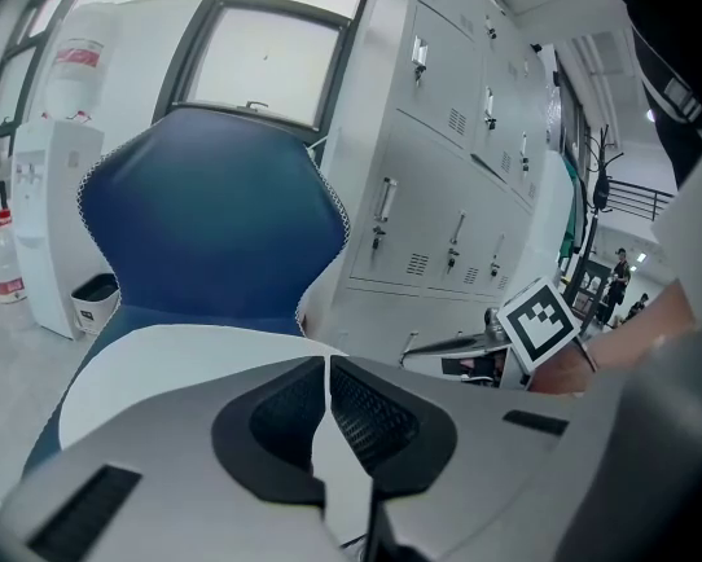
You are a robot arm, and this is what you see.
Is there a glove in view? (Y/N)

N.

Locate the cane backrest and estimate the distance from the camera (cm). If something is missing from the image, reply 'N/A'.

N/A

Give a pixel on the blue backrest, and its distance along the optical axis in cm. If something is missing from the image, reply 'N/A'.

[218, 218], 27.5 cm

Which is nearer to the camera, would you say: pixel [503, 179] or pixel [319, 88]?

Pixel [503, 179].

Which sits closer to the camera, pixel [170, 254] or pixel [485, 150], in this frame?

Pixel [170, 254].

